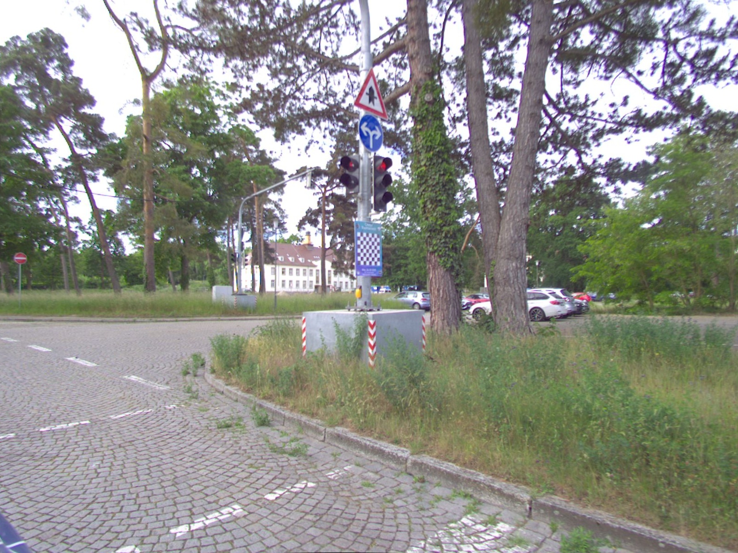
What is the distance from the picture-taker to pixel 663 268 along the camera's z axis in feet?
80.3

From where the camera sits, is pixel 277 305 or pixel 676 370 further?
pixel 277 305

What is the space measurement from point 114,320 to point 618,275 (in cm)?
2829

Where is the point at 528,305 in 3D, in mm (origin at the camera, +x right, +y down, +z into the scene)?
(3312, 595, 9811)

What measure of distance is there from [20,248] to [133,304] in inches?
366

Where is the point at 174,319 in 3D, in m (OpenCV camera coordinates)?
(-10.18, 2.20, 23.54)

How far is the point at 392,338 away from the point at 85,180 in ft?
104

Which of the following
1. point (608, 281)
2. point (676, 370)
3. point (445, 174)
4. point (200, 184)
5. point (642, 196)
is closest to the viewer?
point (676, 370)

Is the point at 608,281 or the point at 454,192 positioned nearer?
the point at 454,192

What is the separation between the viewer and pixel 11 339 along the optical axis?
44.8ft

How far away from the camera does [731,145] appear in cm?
1139

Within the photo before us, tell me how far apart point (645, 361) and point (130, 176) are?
2694 centimetres

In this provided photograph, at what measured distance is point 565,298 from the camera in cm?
2366

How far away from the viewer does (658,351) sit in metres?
7.06

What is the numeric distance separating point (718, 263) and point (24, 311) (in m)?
36.0

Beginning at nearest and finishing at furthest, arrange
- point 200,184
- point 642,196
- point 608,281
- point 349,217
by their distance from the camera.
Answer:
point 642,196 → point 608,281 → point 200,184 → point 349,217

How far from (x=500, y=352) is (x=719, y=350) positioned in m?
3.56

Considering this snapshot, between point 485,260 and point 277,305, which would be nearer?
point 485,260

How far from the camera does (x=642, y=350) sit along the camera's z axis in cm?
695

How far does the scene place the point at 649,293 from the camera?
26633 mm

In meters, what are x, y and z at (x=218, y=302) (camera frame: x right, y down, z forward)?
(-9.06, 1.49, 27.18)

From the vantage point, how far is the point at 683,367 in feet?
22.4

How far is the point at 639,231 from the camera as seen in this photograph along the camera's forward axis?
100 ft
